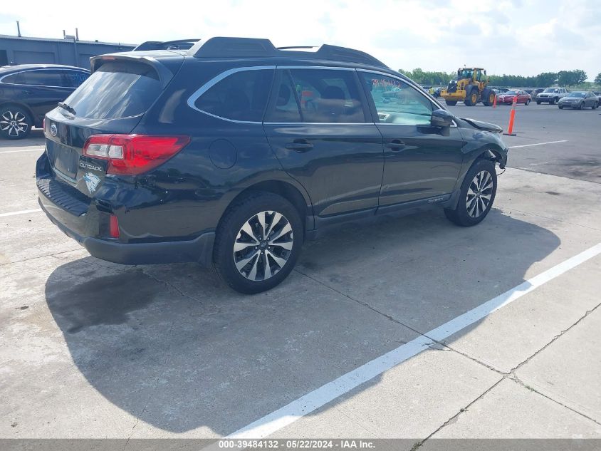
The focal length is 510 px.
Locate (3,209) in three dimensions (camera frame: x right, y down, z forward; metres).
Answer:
(-3.55, -0.19, 6.12)

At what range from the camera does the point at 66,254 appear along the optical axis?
4827mm

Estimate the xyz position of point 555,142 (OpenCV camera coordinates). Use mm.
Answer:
(7265, -2352, 14622)

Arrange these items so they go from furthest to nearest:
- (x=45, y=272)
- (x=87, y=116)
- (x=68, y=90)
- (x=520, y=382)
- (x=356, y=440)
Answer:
1. (x=68, y=90)
2. (x=45, y=272)
3. (x=87, y=116)
4. (x=520, y=382)
5. (x=356, y=440)

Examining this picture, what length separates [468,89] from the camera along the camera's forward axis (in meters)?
32.9

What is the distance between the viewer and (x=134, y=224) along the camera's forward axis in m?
3.41

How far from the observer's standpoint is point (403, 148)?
16.2 ft

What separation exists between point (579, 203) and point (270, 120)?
18.2ft

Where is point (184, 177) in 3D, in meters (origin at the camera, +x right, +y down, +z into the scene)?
(-0.79, -0.32, 3.49)

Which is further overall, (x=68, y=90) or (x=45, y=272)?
(x=68, y=90)

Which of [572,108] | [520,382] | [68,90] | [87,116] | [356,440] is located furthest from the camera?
[572,108]

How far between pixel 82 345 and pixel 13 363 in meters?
0.39

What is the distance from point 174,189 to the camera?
3.48 metres

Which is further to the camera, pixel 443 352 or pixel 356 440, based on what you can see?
pixel 443 352

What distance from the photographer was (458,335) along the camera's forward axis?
11.8 ft

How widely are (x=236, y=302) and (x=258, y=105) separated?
5.03 feet

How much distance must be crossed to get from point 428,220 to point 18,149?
27.4 ft

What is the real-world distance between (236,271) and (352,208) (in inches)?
51.9

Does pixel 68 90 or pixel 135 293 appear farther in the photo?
pixel 68 90

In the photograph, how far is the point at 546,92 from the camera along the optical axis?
142 ft

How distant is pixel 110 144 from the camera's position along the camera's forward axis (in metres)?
3.36

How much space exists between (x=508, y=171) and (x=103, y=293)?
26.4 feet

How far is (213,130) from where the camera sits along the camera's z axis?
3.61 m
